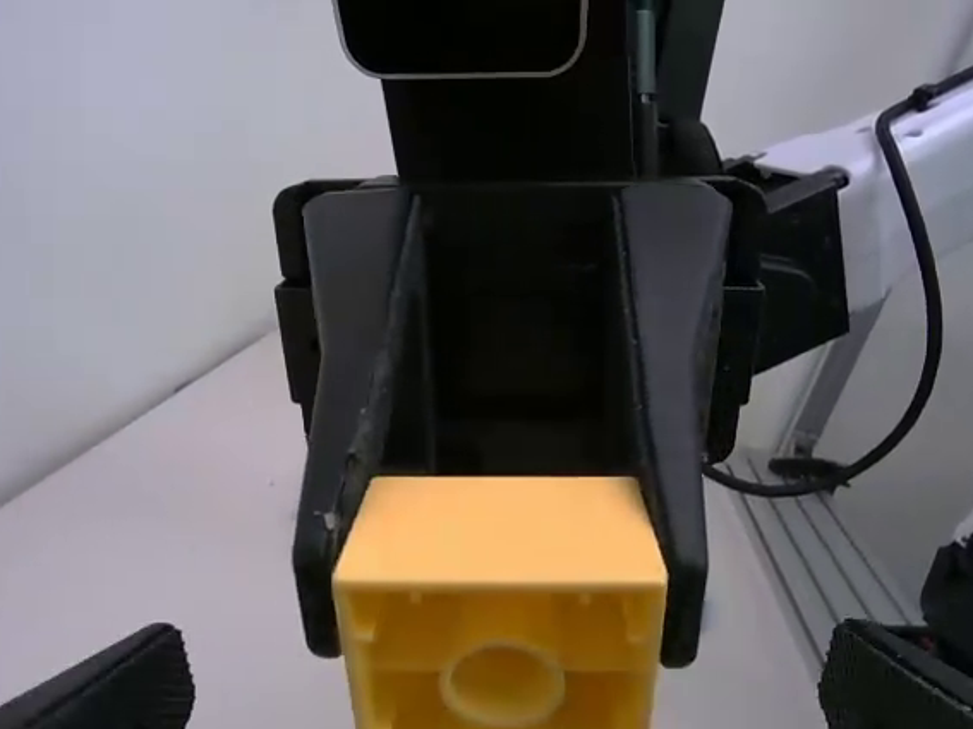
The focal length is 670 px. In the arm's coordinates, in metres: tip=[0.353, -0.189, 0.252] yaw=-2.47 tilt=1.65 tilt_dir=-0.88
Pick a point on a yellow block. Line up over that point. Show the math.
Yellow block: at (500, 534)
Spot straight below the gripper: below the image
Error right in the image: about -0.008 m
Error up in the image: about -0.018 m (measured parallel to the ground, though from here the point appears above the landing spot)
Image right, in the arm's axes = (cos(yaw), sin(yaw)) = (cos(-2.47), sin(-2.47)) = (-0.783, -0.622)
Image up, in the arm's axes = (-sin(yaw), cos(yaw)) = (0.622, -0.783)
Move = error right * image right + error up * image up = -0.008 * (-0.783, -0.622) + (-0.018) * (0.622, -0.783) = (-0.005, 0.019) m
Target = tip + move = (0.353, -0.189) + (-0.005, 0.019) = (0.348, -0.170) m
Distance to move = sqrt((-0.005)^2 + 0.019^2) = 0.01965 m
Lined up before the move (within 0.02 m)? 0.01965 < 0.02, so yes
